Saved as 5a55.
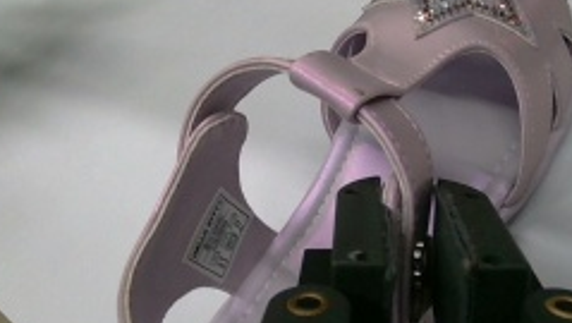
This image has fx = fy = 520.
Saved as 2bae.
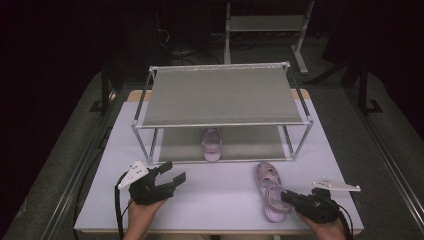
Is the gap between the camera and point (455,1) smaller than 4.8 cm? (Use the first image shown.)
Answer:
no
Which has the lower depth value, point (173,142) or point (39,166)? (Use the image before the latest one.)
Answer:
point (173,142)
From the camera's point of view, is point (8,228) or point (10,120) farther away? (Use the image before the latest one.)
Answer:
point (10,120)
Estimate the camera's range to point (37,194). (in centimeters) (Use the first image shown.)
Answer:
27.4 cm
